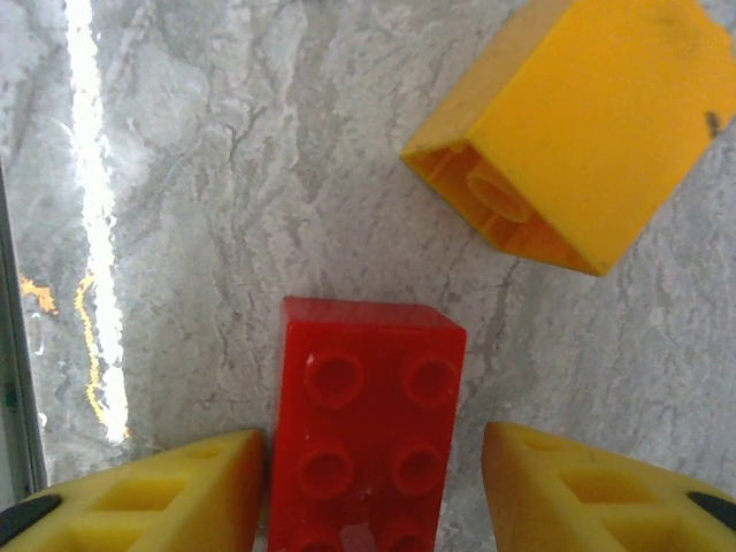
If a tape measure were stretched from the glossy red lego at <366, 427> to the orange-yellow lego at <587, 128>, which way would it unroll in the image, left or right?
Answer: Right.
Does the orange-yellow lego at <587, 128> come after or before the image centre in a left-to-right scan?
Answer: After.
